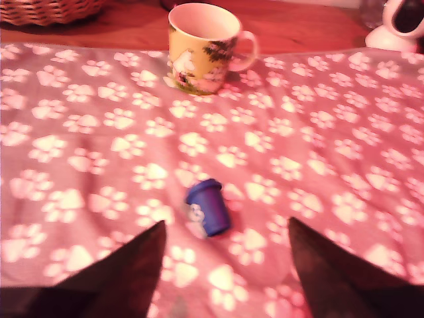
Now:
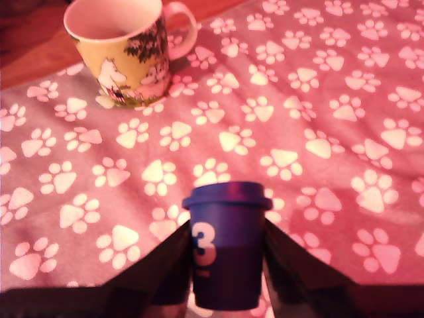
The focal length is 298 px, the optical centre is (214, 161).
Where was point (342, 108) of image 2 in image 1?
[344, 147]
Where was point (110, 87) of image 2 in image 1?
[180, 71]
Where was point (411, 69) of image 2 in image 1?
[405, 140]
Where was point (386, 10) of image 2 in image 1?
[401, 95]
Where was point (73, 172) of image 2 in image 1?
[132, 119]
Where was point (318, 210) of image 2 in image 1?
[303, 206]
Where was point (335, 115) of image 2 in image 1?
[337, 150]
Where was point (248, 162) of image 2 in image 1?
[261, 158]
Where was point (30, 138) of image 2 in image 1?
[106, 85]
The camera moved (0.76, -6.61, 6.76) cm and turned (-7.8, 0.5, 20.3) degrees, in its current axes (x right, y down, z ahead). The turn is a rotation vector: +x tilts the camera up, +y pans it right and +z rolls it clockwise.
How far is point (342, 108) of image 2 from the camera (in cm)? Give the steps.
Match in image 1: (344, 147)
Lens distortion: small
Without the rotation = (344, 147) rotated by (7.8, -0.5, -20.3) degrees = (324, 62)
Disparity in y = 62 − 108 = -46 px
Pixels from centre = 62 − 161 = -99 px
Depth = (focal length × move down − pixels from centre × move ahead) ÷ disparity = (298 × (-6.61) − (-99) × 6.76) ÷ (-46) = (-1969.78 − (-669.24)) ÷ (-46) = -1300.54 ÷ (-46) = 28.3 cm
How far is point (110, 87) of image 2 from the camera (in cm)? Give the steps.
Match in image 1: (180, 71)
Lens distortion: small
Without the rotation = (180, 71) rotated by (7.8, -0.5, -20.3) degrees = (138, 44)
Disparity in y = 44 − 87 = -43 px
Pixels from centre = 44 − 161 = -117 px
Depth = (focal length × move down − pixels from centre × move ahead) ÷ disparity = (298 × (-6.61) − (-117) × 6.76) ÷ (-43) = (-1969.78 − (-790.92)) ÷ (-43) = -1178.86 ÷ (-43) = 27.4 cm
